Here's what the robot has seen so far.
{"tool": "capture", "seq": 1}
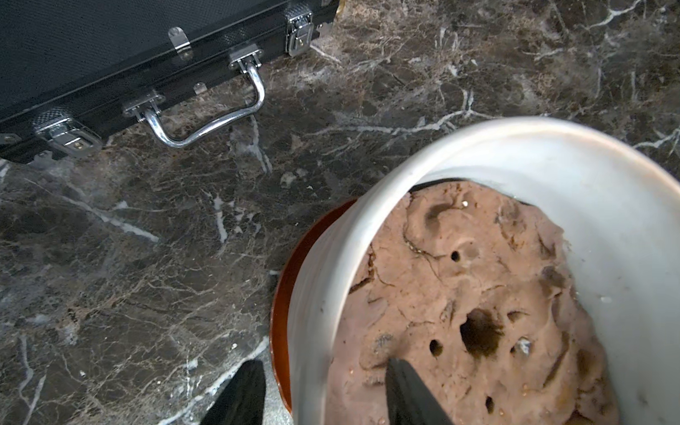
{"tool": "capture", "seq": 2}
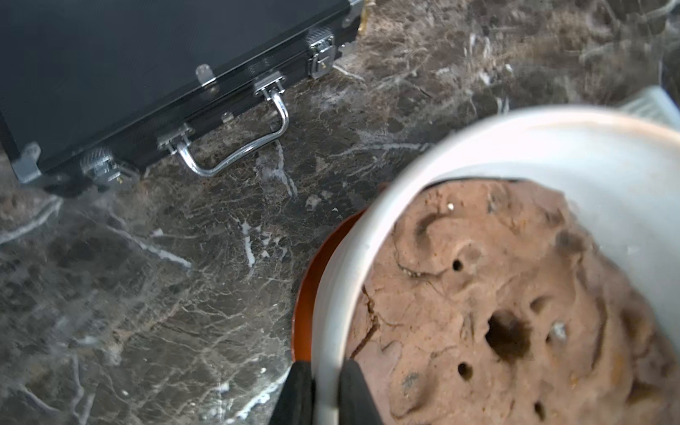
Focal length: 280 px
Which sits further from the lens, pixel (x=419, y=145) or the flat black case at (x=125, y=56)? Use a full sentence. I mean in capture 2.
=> Measured from the camera, the farther of the flat black case at (x=125, y=56) and pixel (x=419, y=145) is pixel (x=419, y=145).
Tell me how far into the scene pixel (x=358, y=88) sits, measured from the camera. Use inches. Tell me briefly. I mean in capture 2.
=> The range from the camera to pixel (x=358, y=88) is 11.3 inches.
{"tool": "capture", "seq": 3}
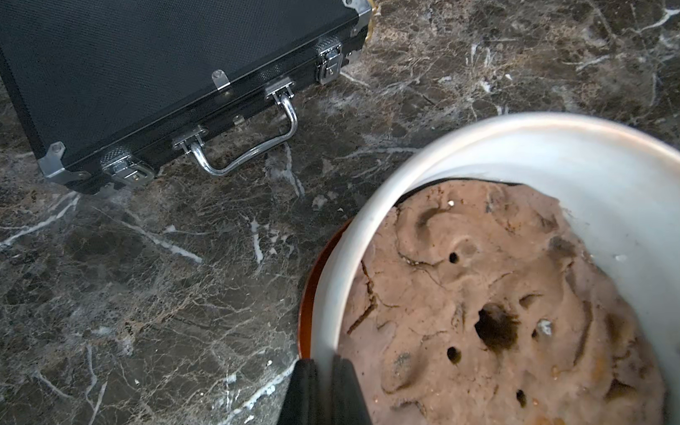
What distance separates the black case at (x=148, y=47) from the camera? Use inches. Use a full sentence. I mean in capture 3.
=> From where the picture was taken, the black case at (x=148, y=47) is about 8.8 inches away.
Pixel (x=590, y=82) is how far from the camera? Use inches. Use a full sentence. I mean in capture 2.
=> The estimated depth of pixel (x=590, y=82) from the camera is 12.5 inches.
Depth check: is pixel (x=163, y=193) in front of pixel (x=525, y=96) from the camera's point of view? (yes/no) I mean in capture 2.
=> yes
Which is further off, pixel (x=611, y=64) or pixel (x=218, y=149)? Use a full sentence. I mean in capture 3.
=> Of pixel (x=611, y=64) and pixel (x=218, y=149), the camera is farther from pixel (x=611, y=64).
